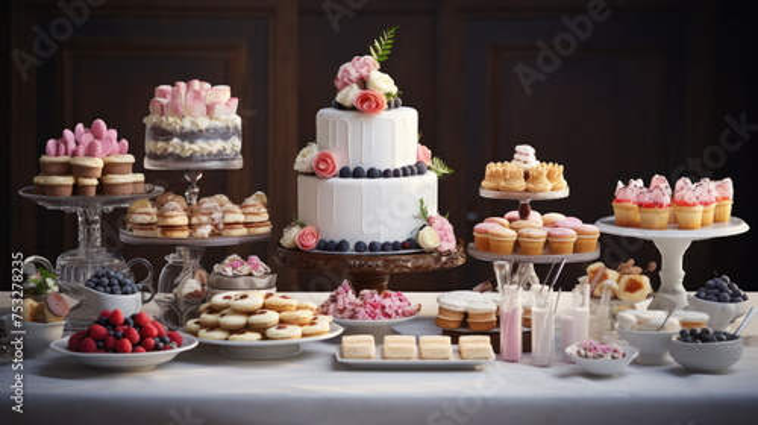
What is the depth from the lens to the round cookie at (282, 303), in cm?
342.2
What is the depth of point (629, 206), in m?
3.896
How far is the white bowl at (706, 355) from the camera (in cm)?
327.3
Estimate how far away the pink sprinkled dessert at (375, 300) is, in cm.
371.7
